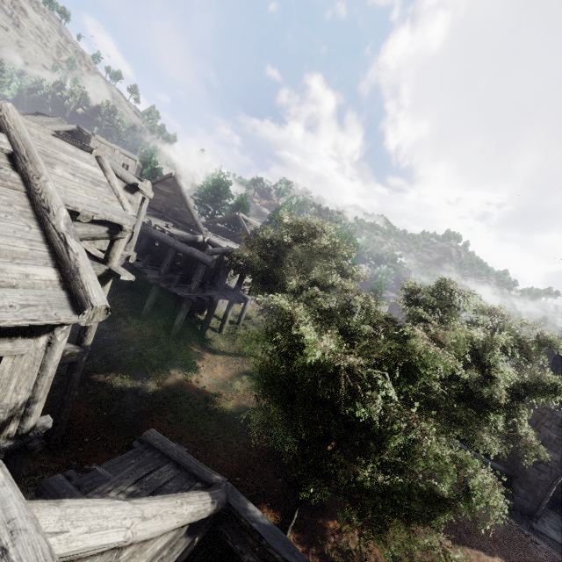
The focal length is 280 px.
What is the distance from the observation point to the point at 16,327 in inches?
188

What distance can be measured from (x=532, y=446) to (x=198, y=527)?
1162 centimetres

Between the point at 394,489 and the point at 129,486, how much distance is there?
553cm

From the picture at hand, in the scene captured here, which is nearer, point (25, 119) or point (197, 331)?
point (25, 119)

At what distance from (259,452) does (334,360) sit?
829 centimetres

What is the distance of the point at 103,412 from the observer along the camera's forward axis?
427 inches

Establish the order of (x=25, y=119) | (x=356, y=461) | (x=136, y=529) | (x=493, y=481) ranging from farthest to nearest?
(x=25, y=119), (x=356, y=461), (x=493, y=481), (x=136, y=529)

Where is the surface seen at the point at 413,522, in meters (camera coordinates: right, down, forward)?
(2.63, 4.80, 5.59)

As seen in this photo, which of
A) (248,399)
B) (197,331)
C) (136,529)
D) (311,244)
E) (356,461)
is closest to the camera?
(136,529)

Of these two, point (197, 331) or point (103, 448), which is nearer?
point (103, 448)

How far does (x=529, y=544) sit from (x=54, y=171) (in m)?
22.0

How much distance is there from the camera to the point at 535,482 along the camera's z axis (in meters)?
14.5

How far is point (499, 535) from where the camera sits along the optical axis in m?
11.6

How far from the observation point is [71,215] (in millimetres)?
9133

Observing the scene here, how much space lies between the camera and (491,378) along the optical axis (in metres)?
8.22

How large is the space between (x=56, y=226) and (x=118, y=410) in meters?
8.60

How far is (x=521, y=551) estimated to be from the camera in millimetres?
11406

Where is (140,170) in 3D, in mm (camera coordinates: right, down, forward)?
(-15729, -12299, 31359)

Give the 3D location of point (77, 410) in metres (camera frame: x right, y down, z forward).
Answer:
(-7.62, 4.86, 10.54)

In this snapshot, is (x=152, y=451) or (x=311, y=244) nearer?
(x=152, y=451)

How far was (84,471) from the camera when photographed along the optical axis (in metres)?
8.80

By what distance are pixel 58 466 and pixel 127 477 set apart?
498cm

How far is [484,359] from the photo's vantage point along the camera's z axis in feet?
27.9
